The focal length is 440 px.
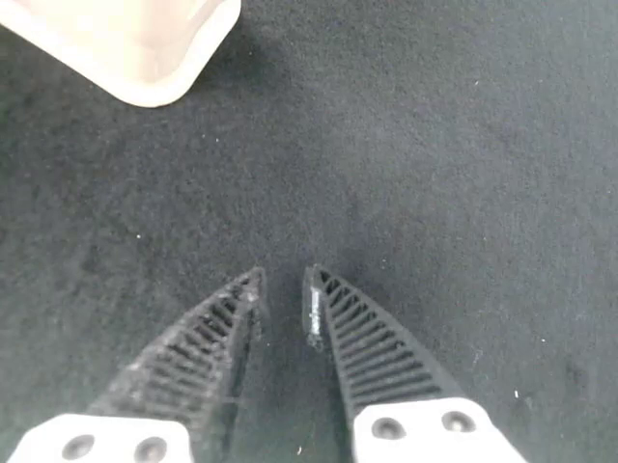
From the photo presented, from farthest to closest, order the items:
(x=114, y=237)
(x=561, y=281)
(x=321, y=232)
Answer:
1. (x=561, y=281)
2. (x=321, y=232)
3. (x=114, y=237)

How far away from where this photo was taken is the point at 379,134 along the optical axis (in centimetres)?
20.0

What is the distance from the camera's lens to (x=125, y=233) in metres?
0.152

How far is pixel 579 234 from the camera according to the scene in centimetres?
23.6

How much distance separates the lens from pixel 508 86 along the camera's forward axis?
0.238 metres

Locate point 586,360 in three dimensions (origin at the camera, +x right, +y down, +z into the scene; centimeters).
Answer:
(14.2, 6.8, 22.0)

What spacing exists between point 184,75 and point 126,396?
0.124 m

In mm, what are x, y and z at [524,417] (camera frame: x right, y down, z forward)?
(100, 88, 199)

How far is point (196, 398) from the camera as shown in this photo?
0.087 metres

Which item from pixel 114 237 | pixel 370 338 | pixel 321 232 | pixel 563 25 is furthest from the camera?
pixel 563 25

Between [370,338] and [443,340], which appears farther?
[443,340]

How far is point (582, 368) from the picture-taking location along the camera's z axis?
8.59 inches

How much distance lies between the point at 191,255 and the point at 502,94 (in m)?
0.184

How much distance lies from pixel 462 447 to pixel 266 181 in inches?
4.80

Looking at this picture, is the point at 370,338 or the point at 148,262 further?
the point at 148,262

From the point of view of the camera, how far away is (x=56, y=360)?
137mm

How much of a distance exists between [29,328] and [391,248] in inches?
5.37

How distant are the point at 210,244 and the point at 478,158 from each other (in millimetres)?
140

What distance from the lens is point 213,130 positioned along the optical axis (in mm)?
171

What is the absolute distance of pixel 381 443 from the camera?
0.075 meters

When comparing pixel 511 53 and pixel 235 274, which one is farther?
pixel 511 53

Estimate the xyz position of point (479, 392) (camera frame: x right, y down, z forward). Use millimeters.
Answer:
(77, 74, 193)

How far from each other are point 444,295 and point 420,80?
0.342 ft
